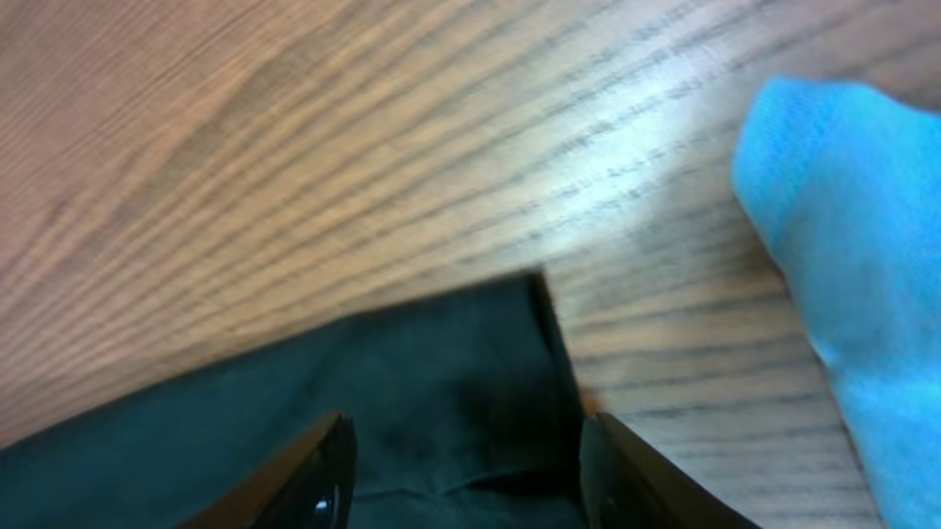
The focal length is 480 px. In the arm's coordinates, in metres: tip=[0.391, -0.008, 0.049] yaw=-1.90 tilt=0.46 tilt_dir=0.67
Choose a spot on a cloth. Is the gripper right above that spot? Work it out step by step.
Cloth: at (443, 369)
Spot straight below the gripper: (539, 345)
Gap right in the picture ≈ -0.032 m
Gap up in the picture ≈ -0.014 m
Picture right, in the arm's axes = (cos(yaw), sin(yaw)) = (cos(-1.90), sin(-1.90)) = (-0.323, -0.946)
Picture up, in the arm's axes = (-sin(yaw), cos(yaw)) = (0.946, -0.323)
Move = gap right × picture right + gap up × picture up = -0.032 × (-0.323, -0.946) + (-0.014) × (0.946, -0.323) = (-0.003, 0.035) m
New position = tip + move = (0.391, -0.008) + (-0.003, 0.035) = (0.388, 0.027) m
Distance to move = √((-0.003)² + 0.035²) = 0.035 m
Lined up (within 0.02 m)? 0.035 ≥ 0.02, so no
